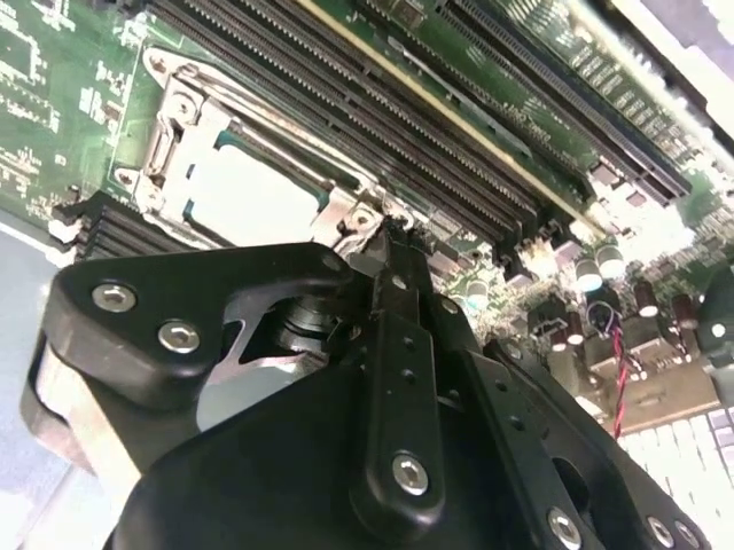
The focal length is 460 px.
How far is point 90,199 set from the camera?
184 mm

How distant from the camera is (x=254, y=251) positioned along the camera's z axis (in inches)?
3.95

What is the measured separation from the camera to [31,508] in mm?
163

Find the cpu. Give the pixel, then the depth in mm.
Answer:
(248, 195), 162 mm

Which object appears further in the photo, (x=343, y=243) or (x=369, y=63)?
(x=343, y=243)

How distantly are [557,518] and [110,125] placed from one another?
0.177 meters

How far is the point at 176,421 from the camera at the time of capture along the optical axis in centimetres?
6.9

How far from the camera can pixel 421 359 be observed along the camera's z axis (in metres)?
0.088

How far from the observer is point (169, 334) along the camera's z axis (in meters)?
0.070

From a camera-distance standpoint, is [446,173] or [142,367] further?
[446,173]

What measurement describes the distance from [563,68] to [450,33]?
31 mm

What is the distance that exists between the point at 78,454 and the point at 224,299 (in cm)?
3.6

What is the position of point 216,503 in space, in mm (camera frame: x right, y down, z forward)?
(-18, 28, 54)

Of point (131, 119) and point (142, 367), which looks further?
point (131, 119)

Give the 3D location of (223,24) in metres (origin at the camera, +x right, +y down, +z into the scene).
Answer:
(-0.040, -0.069, 0.126)

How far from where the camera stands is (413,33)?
0.399 ft

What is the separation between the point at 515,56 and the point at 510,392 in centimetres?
8.0

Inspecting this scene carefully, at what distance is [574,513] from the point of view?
2.62 inches
